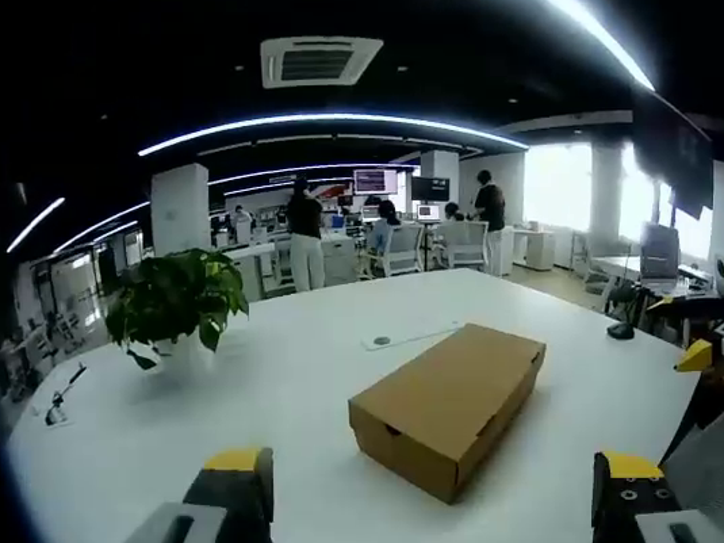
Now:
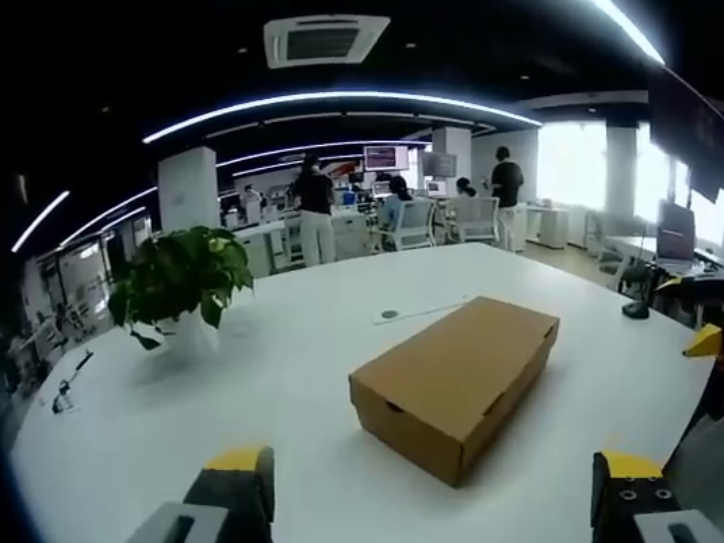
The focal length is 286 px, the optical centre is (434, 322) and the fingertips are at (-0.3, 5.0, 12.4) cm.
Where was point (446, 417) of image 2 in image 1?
[441, 439]
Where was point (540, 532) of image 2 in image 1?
[534, 542]
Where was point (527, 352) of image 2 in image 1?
[515, 377]
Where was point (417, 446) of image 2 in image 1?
[413, 466]
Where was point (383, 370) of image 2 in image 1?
[381, 395]
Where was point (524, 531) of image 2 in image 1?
[518, 542]
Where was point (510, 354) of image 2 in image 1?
[500, 379]
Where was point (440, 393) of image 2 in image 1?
[435, 417]
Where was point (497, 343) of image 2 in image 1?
[487, 369]
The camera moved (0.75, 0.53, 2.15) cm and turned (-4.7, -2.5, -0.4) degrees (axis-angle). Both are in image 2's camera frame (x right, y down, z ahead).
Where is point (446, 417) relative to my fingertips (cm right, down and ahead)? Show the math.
Same point in image 1: (441, 439)
Lens distortion: small
Without the rotation = (441, 439) rotated by (4.7, 2.5, 0.4) degrees = (452, 413)
Parallax in x = 452 - 446 = 6 px, too small to triangulate
Depth by eye ~ 25.7 cm
Right of the camera ~ 1.1 cm
Down from the camera ~ 8.9 cm
From the fingertips = (right, down, depth) - fingertips = (1.1, 8.9, 25.7) - (-0.3, 5.0, 12.4) = (1.4, 3.9, 13.3) cm
Would the fingertips close on that exact spot? no
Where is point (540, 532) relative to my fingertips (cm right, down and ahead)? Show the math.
Same point in image 1: (534, 542)
Lens distortion: too large to triangulate
Depth by eye ~ 21.5 cm
Right of the camera ~ 10.7 cm
Down from the camera ~ 21.2 cm
From the fingertips = (right, down, depth) - fingertips = (10.7, 21.2, 21.5) - (-0.3, 5.0, 12.4) = (11.0, 16.2, 9.1) cm
Would the fingertips close on that exact spot? no
